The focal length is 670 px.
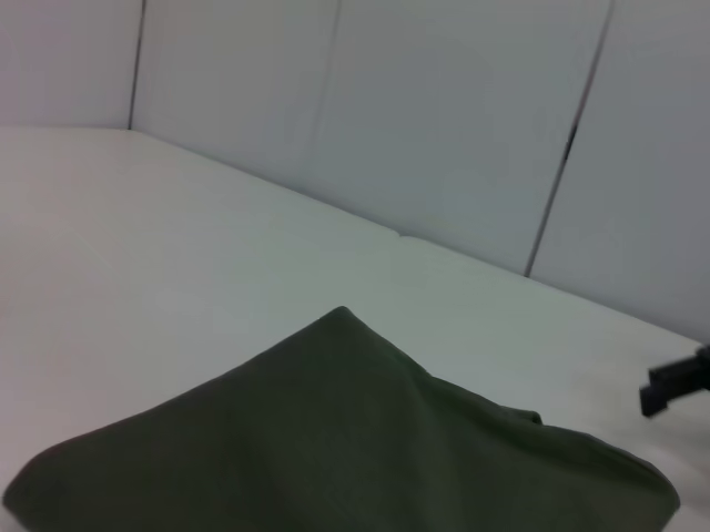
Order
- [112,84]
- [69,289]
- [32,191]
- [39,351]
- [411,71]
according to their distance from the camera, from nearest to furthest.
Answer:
[39,351]
[69,289]
[32,191]
[411,71]
[112,84]

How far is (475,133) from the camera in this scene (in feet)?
2.930

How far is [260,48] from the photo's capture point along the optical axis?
3.428 ft

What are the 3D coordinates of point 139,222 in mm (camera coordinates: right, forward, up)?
(-222, 724, 51)

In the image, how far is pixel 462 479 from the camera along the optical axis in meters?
0.390

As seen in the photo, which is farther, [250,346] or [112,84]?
[112,84]

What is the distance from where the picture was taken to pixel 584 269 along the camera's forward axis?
2.781 ft

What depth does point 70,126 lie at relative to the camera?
1094 mm

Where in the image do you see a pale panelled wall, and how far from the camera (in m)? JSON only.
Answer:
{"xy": [444, 121], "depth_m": 0.913}

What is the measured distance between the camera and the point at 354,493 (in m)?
0.357

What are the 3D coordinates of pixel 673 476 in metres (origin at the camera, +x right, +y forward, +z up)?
(0.219, 0.457, -0.139)

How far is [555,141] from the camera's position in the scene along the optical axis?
84.1 centimetres

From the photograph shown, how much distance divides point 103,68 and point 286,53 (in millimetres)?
313

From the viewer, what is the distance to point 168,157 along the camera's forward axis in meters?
1.064

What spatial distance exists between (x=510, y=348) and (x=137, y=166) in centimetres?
60.4

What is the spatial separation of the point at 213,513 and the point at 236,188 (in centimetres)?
70.5

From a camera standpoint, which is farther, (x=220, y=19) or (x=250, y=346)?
(x=220, y=19)

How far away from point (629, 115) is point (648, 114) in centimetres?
2.0
